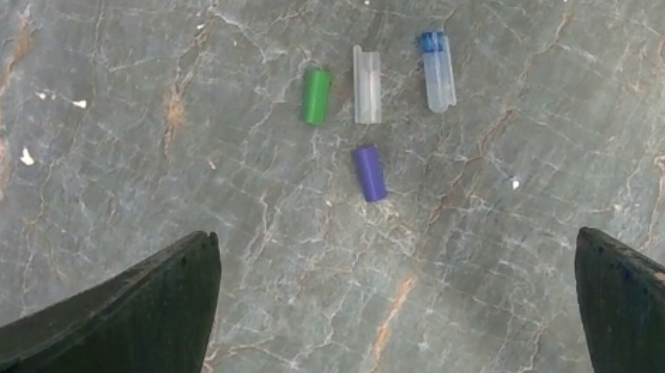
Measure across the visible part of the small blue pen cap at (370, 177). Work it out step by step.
Actual size: about 3.1 cm
Endpoints: (363, 147), (377, 200)
Size in pixels = sqrt((377 - 363)^2 + (200 - 147)^2) = 55 px
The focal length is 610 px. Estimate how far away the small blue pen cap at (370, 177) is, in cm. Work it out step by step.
Distance from the camera = focal length * actual size / size in pixels = 610 * 3.1 / 55 = 34.4 cm
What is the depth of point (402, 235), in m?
0.351
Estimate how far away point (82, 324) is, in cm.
8.8
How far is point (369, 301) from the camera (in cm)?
35.6
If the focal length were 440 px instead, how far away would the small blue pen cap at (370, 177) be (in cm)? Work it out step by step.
Distance from the camera = focal length * actual size / size in pixels = 440 * 3.1 / 55 = 24.8 cm
